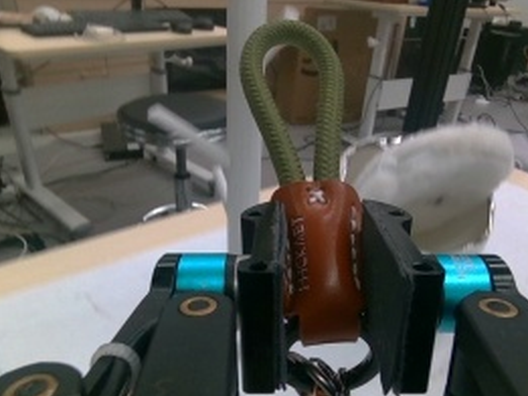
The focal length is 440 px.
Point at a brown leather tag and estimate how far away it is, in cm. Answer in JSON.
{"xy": [322, 207], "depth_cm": 10.6}
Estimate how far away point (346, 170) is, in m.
0.340
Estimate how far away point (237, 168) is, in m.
0.255
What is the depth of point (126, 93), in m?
1.735
